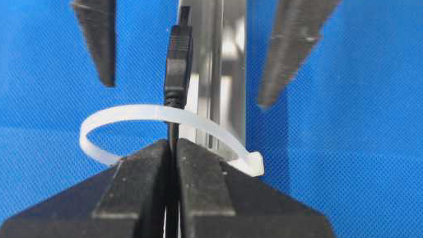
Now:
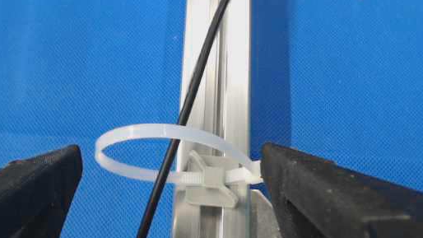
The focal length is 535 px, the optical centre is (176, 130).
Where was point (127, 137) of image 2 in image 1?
[113, 118]
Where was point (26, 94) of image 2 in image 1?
[10, 86]
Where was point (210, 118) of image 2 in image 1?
[203, 110]
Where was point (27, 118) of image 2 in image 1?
[10, 111]
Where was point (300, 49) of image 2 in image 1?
hidden
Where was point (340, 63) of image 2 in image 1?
[339, 58]
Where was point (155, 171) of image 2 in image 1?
hidden
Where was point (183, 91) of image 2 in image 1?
hidden
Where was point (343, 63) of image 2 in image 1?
[342, 58]
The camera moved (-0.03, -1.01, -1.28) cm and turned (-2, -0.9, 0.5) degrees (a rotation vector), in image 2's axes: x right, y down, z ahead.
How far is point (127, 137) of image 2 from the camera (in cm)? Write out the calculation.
In image 1: (113, 118)
Lens distortion: small
Corrected for the turn = (113, 118) rotated by (2, 0.9, -0.5) degrees = (121, 100)
Shift in y = 100 - 137 = -37 px
Pixels from centre = 100 - 130 = -30 px
Depth = (focal length × move down - pixels from centre × move ahead) / shift = (535 × (-1.01) - (-30) × (-1.28)) / (-37) = (-540.35 - 38.4) / (-37) = -578.75 / (-37) = 15.6 cm
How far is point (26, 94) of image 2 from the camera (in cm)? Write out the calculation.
In image 1: (10, 86)
Lens distortion: small
Corrected for the turn = (10, 86) rotated by (2, 0.9, -0.5) degrees = (18, 69)
Shift in y = 69 - 94 = -25 px
Pixels from centre = 69 - 130 = -61 px
Depth = (focal length × move down - pixels from centre × move ahead) / shift = (535 × (-1.01) - (-61) × (-1.28)) / (-25) = (-540.35 - 78.08) / (-25) = -618.43 / (-25) = 24.7 cm
